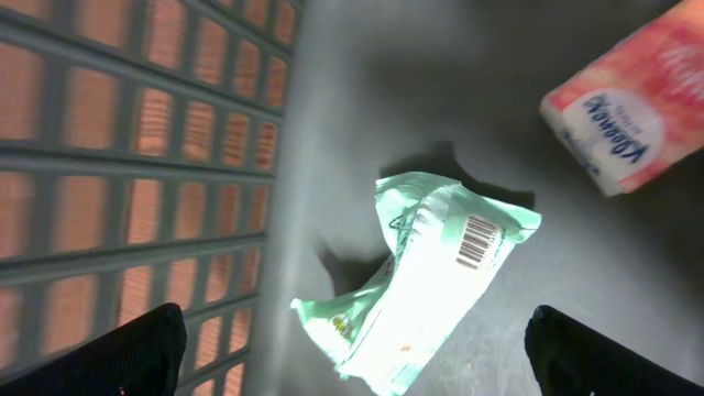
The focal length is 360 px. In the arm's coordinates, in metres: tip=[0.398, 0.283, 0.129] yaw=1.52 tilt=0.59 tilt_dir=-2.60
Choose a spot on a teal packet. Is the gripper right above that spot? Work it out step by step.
Teal packet: at (380, 329)
Spot straight below the gripper: (404, 278)
Gap right in the picture ≈ -0.012 m
Gap up in the picture ≈ -0.025 m
Picture right, in the arm's axes = (cos(yaw), sin(yaw)) = (cos(1.52), sin(1.52)) = (0.051, 0.999)
Picture up, in the arm's axes = (-sin(yaw), cos(yaw)) = (-0.999, 0.051)
Move = gap right × picture right + gap up × picture up = -0.012 × (0.051, 0.999) + (-0.025) × (-0.999, 0.051) = (0.024, -0.013) m
New position = tip + move = (0.398, 0.283) + (0.024, -0.013) = (0.422, 0.270) m
Length of the move = √(0.024² + (-0.013)²) = 0.027 m
Lined up (within 0.02 m)? 0.027 ≥ 0.02, so no
